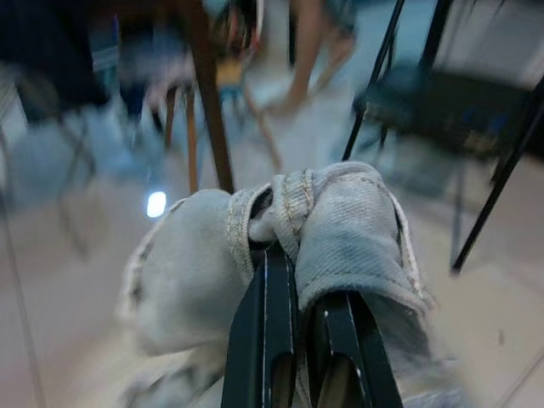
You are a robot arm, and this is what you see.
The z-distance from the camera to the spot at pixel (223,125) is 40.2 inches.
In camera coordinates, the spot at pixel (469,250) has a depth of 35.3 inches.
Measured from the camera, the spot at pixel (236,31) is 38.3 inches away.
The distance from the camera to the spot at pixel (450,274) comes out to 37.3 inches.
